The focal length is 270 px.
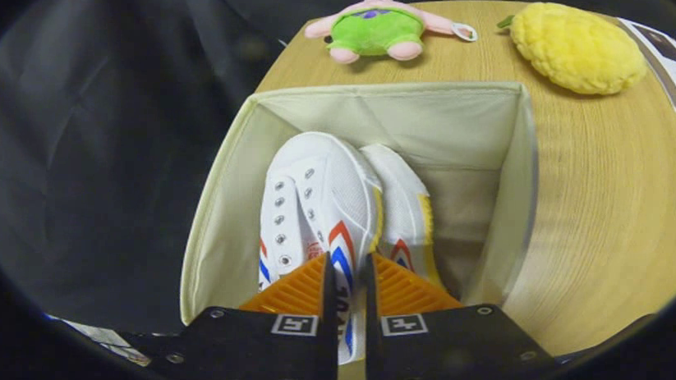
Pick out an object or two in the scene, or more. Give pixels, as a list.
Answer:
- open cream fabric storage box (521,187)
- yellow knitted plush (578,48)
- wooden table (623,203)

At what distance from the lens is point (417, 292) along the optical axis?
97 mm

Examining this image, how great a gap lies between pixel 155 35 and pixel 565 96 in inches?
40.91

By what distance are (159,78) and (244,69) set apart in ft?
1.155

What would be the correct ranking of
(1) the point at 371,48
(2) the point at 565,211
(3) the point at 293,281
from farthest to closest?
(1) the point at 371,48 > (2) the point at 565,211 > (3) the point at 293,281

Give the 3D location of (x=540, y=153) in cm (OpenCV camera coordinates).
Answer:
(20.9, -3.7, 21.8)

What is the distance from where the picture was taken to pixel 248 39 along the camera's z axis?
0.840m

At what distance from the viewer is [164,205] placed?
2.703 feet

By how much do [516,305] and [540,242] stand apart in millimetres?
76

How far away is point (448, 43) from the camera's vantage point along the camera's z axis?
0.311 metres

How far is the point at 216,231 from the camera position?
0.213 metres

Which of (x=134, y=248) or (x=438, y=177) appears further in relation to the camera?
(x=134, y=248)

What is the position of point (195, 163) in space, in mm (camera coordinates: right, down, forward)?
(-536, -101, 911)

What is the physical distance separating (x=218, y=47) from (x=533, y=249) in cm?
107.5

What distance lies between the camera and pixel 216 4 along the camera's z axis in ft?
2.105

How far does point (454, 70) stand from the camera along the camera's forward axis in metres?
0.296

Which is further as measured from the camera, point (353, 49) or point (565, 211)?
point (353, 49)

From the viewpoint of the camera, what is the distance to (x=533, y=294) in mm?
191
